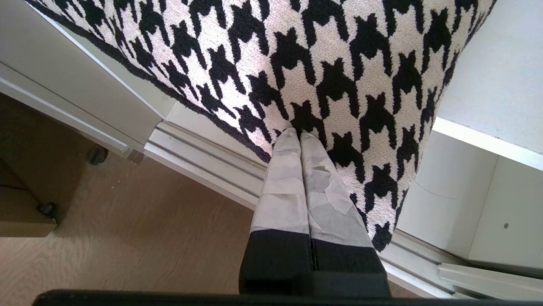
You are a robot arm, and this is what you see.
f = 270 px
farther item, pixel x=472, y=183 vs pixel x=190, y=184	pixel x=190, y=184
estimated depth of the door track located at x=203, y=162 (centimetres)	67
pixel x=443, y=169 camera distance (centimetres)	59
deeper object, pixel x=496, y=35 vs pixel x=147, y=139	pixel x=147, y=139
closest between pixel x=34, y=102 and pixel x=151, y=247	pixel x=34, y=102
